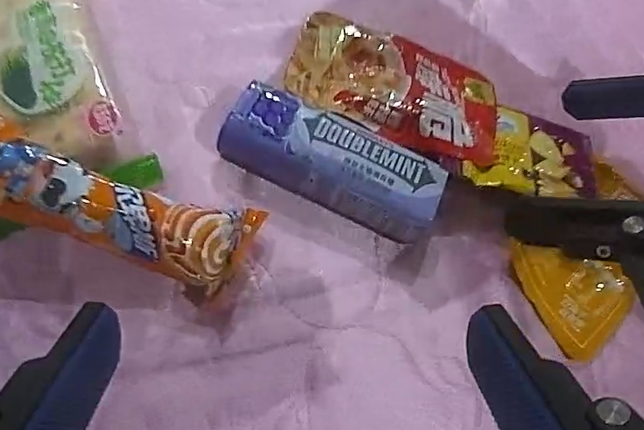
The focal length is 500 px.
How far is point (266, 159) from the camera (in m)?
0.168
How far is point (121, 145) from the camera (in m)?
0.179
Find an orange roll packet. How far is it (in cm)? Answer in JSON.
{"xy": [95, 207], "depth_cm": 14.0}
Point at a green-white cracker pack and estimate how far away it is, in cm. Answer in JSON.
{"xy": [46, 64], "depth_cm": 17.8}
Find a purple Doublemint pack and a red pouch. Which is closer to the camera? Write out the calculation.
Purple Doublemint pack: at (330, 162), depth ≈ 16.2 cm
Red pouch: at (396, 88), depth ≈ 18.4 cm
Comparison: 16.2 < 18.4
Closer: purple Doublemint pack
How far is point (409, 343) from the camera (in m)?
0.160
